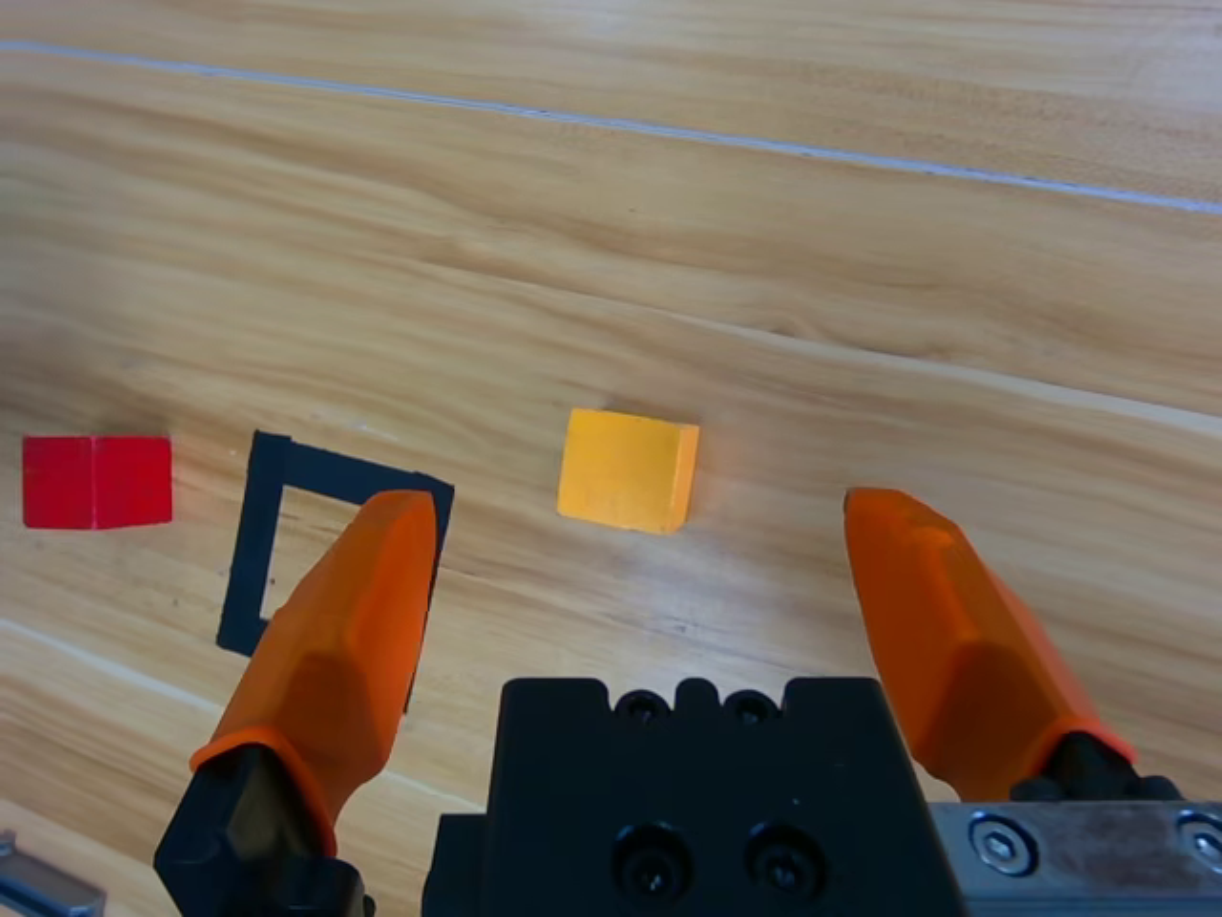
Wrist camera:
Query: To pan the camera from the red cube located at (x=83, y=482) toward the yellow cube located at (x=631, y=467), which way should it not turn, left or right?
Result: Left
Query: Suppose a robot labels objects in order along a horizontal pass, and the red cube located at (x=83, y=482) gets a later label than the yellow cube located at (x=631, y=467). Did it start at the left or right?
Result: Right
